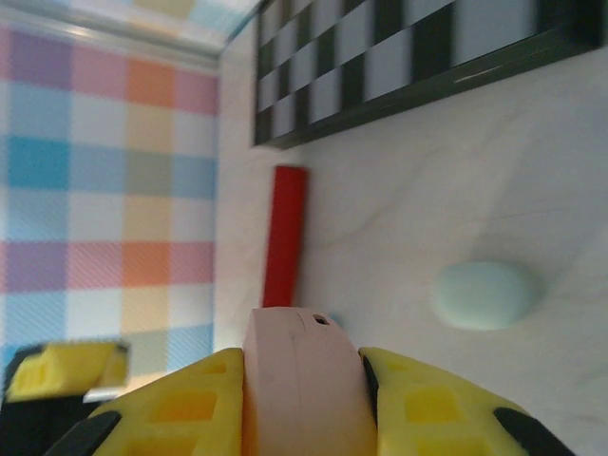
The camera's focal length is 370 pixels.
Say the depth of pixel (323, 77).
roughly 34 centimetres
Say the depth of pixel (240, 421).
roughly 6 centimetres
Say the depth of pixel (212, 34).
roughly 70 centimetres
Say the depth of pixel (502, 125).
roughly 24 centimetres
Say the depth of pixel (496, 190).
roughly 24 centimetres
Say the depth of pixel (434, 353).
roughly 28 centimetres
